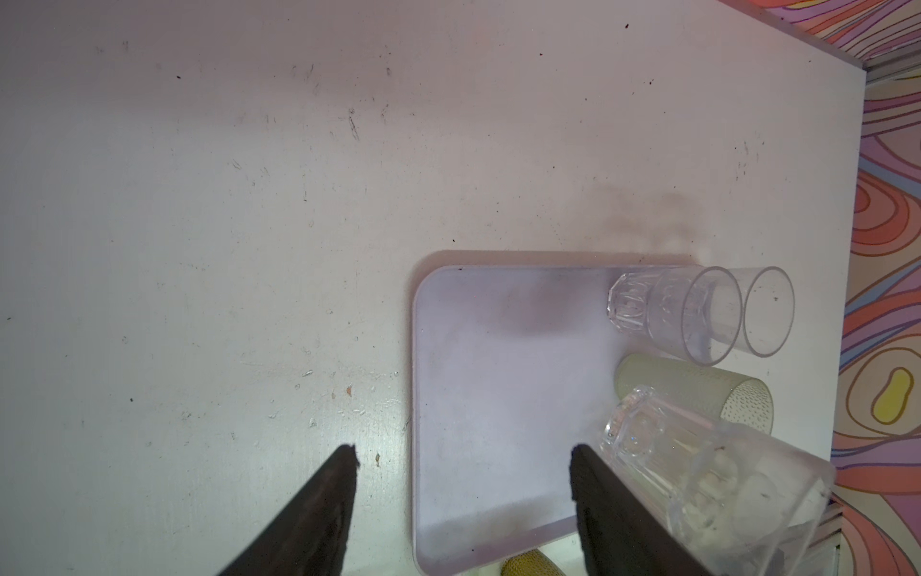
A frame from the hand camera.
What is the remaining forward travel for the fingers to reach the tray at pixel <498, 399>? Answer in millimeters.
170 millimeters

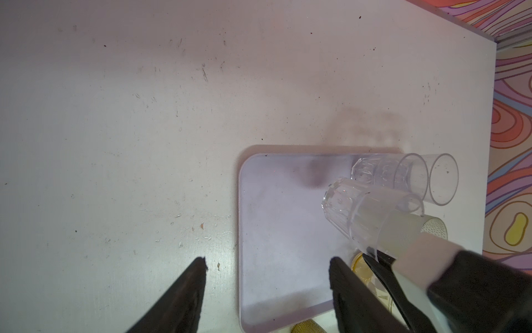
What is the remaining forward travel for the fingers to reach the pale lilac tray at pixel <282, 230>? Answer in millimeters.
166 millimeters

